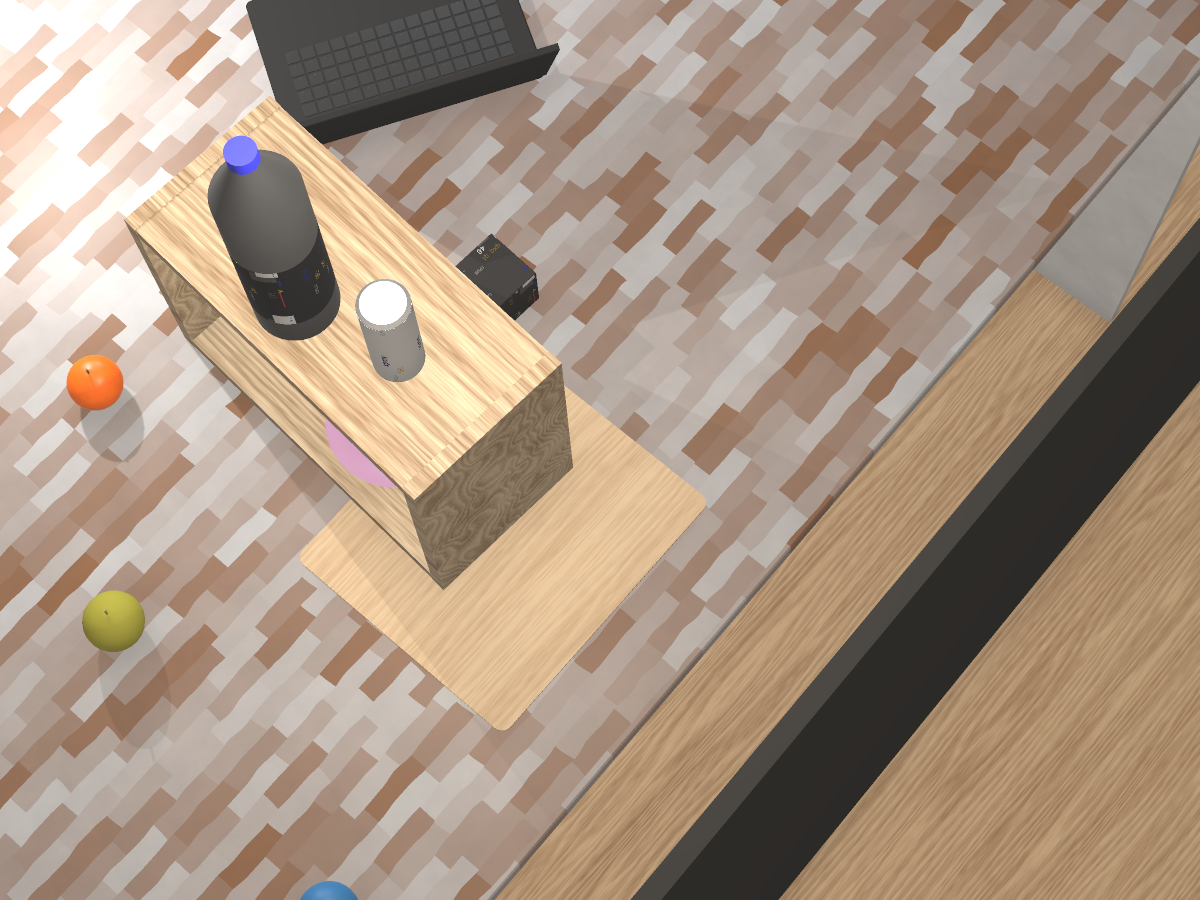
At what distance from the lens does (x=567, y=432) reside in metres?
2.286

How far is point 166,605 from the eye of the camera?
7.713 ft

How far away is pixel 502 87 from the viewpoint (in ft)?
8.380

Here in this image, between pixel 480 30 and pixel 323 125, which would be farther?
pixel 480 30

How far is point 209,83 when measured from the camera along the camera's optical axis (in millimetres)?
2582

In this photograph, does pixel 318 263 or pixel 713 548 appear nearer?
pixel 318 263

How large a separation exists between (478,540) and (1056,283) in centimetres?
148.2

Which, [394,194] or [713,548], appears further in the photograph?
[394,194]

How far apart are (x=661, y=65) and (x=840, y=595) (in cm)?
103.3

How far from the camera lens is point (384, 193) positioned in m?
2.523

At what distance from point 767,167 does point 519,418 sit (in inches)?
22.28

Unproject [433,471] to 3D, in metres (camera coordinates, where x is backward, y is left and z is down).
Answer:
(-2.075, 0.162, 0.021)

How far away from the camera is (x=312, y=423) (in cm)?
240.1

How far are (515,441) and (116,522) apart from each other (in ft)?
1.672

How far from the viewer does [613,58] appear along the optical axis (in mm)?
2580

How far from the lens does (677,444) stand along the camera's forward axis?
94.56 inches

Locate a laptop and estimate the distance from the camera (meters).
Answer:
[390, 57], 2.573 meters

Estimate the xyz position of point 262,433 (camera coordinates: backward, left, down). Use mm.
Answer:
(-2420, 382, -19)

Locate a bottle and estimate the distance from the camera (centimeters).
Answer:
(274, 240), 192.5 centimeters
